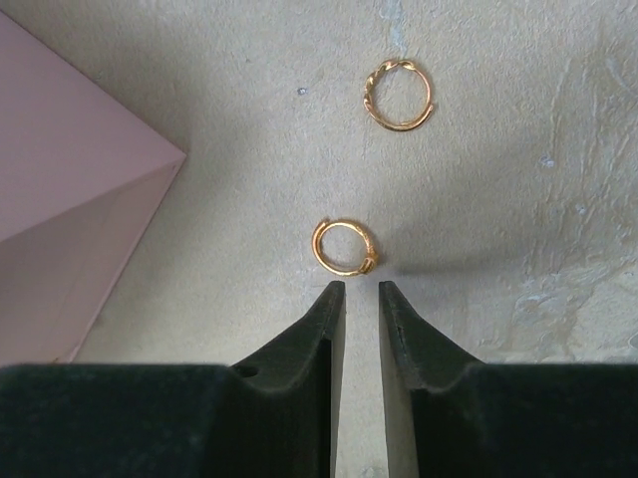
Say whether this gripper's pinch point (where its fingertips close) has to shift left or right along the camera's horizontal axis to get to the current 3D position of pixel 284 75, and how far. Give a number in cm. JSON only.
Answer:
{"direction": "left", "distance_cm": 2.5}

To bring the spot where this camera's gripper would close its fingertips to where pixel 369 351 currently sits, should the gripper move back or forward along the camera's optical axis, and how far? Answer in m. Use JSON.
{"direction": "forward", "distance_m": 0.027}

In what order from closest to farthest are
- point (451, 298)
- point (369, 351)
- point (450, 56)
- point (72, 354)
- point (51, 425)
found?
point (51, 425) → point (450, 56) → point (451, 298) → point (369, 351) → point (72, 354)

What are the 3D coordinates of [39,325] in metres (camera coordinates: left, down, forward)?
(0.089, 0.028, 0.147)

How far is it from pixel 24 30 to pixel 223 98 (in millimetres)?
70

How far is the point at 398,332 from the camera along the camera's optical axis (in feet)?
0.31

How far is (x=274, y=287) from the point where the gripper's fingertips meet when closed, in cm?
4.1

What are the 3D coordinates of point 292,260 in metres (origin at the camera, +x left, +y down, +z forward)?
(0.010, 0.008, 0.167)

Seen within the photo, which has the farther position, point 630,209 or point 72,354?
point 72,354

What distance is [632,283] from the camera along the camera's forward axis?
0.13 m

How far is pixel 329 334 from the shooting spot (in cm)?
9.7

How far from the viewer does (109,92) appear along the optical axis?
0.16 metres

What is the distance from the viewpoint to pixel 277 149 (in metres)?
0.15

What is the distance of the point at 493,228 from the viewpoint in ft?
0.46

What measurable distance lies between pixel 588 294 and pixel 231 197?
131 millimetres

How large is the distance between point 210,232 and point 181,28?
70mm

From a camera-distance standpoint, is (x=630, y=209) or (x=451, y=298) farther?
(x=451, y=298)

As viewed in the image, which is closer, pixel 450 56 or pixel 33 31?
pixel 450 56

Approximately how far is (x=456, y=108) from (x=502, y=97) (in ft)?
0.04

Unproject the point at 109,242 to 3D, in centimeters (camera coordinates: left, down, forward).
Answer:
(6.9, 0.1, 15.0)

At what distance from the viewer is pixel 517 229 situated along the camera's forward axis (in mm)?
138

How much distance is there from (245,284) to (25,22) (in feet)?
0.38

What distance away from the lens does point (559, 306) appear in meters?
0.14

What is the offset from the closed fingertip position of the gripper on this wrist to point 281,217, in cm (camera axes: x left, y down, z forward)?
(2.8, -2.5, 1.1)

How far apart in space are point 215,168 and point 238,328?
2.73 inches

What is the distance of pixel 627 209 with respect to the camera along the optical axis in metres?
0.12

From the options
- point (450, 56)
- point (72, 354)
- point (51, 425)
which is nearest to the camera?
point (51, 425)
